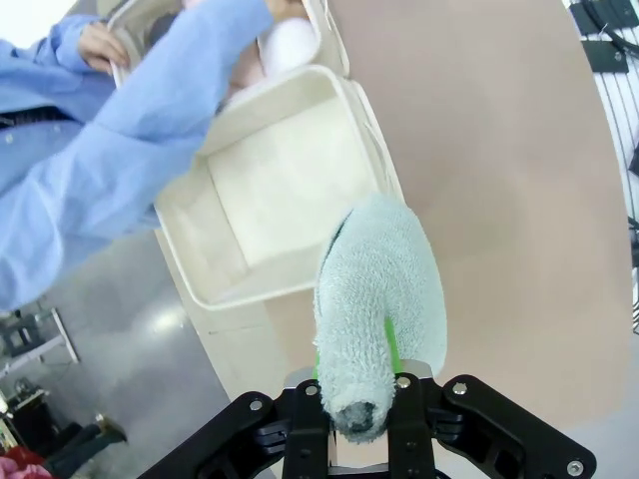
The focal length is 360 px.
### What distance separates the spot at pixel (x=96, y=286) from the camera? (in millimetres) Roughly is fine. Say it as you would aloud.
Two thousand ninety millimetres.

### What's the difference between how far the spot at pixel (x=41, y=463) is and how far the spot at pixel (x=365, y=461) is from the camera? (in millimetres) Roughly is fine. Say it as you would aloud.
One thousand two hundred thirty-seven millimetres.

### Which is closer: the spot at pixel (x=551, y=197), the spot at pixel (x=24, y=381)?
The spot at pixel (x=551, y=197).

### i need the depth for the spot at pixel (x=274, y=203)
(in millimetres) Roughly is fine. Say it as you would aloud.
Five hundred thirty-five millimetres.

